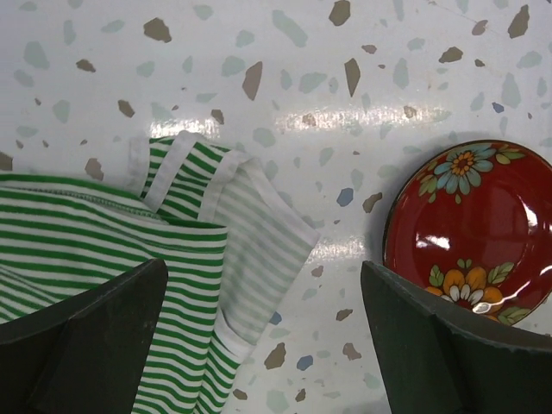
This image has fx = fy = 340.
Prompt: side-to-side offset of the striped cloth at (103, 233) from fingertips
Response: left by 11.8 centimeters

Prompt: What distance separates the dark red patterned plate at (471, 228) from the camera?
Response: 27.2 centimeters

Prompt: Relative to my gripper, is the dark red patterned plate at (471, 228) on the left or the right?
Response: right

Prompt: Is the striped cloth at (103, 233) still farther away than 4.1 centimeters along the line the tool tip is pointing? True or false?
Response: true

